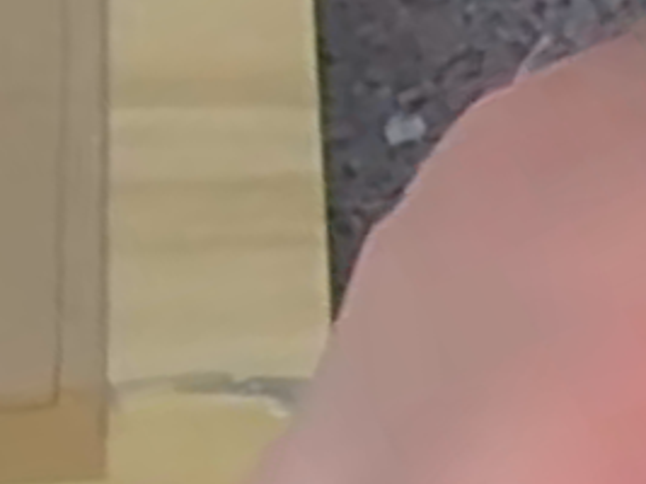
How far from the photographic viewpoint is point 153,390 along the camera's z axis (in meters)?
0.310

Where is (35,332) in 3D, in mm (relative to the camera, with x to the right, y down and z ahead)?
(-52, 16, 318)

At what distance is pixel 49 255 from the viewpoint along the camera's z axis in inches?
12.88

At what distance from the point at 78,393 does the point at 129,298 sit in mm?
22

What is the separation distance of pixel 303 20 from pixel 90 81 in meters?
0.045

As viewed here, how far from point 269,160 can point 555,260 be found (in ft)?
0.728

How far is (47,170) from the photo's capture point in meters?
0.340

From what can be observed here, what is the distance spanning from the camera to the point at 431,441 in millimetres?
117

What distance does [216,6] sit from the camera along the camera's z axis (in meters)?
0.367

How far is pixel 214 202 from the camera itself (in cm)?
33.6

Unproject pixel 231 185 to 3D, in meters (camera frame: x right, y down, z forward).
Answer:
(-0.018, -0.011, 0.338)

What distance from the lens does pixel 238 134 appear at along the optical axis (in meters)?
0.344

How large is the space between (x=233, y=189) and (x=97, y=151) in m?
0.029

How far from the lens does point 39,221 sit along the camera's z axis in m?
0.332

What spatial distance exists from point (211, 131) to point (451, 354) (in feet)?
0.748

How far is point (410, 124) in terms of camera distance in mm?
1263

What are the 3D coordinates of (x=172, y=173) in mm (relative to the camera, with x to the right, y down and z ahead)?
(-29, -13, 341)
